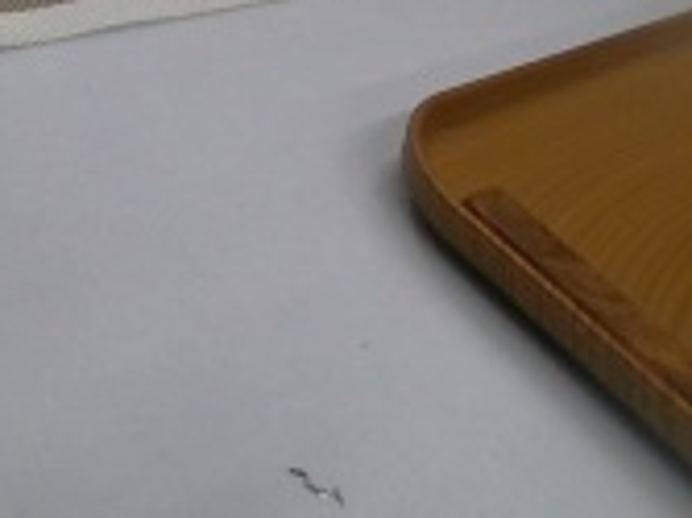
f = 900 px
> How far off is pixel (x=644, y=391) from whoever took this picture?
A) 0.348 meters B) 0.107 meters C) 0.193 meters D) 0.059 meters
C) 0.193 meters
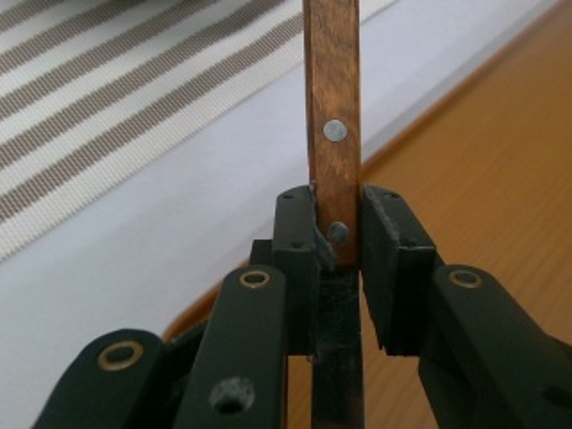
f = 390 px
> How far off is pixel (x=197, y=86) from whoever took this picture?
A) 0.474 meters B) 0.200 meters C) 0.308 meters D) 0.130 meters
B) 0.200 meters
